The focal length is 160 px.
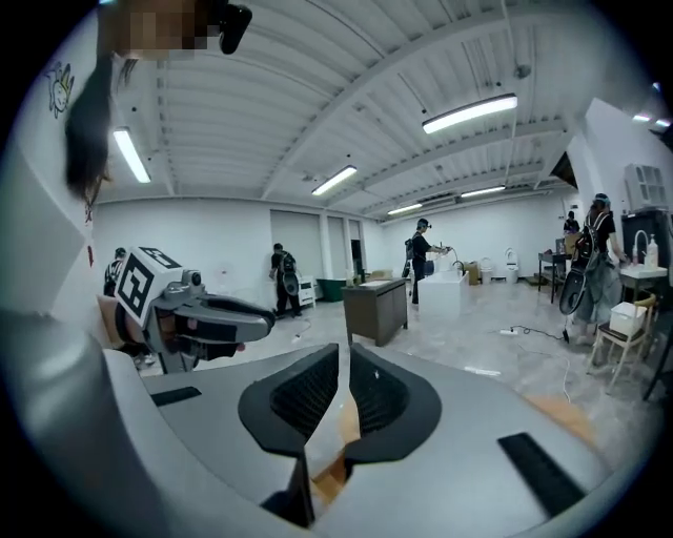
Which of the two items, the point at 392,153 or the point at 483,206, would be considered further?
the point at 483,206

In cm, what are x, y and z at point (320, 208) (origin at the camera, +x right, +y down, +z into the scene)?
(-76.9, -187.4, 475.4)

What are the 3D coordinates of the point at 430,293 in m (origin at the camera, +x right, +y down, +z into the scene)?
(1.474, 0.439, 2.512)

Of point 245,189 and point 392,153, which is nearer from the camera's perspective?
point 392,153

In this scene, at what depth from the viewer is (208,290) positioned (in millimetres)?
2665

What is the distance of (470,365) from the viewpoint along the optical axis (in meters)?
1.10

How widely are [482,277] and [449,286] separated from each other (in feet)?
10.25

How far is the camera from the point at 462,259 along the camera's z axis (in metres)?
4.56

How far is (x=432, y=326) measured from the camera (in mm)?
2085

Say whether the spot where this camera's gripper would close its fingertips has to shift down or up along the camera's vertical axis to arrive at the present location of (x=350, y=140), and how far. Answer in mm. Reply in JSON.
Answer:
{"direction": "up", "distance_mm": 2094}

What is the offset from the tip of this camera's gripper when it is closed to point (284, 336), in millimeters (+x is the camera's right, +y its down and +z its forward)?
(-951, 1039, 2203)

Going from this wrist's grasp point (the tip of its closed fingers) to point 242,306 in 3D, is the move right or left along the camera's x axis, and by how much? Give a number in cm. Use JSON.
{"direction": "left", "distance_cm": 13.7}

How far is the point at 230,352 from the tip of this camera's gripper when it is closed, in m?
0.17

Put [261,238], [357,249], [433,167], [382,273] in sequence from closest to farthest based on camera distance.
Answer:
[433,167] < [261,238] < [382,273] < [357,249]

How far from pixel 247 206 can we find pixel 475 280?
6.63 meters

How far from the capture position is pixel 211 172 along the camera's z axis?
2.22 m

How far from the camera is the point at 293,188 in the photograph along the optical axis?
356.3 centimetres

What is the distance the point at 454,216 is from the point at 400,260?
2.44 meters

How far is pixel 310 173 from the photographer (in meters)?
2.99

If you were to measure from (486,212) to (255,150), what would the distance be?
6183mm

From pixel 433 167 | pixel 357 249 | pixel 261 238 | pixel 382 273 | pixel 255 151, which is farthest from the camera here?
pixel 357 249

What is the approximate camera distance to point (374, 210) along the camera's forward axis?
5162 millimetres

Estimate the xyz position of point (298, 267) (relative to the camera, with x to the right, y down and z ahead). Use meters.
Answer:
(-1.293, -0.021, 4.286)

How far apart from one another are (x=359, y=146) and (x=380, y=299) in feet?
8.18

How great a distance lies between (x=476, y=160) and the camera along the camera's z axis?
2.35 metres

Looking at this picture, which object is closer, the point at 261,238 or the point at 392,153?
the point at 392,153

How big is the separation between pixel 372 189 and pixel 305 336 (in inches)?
152.79
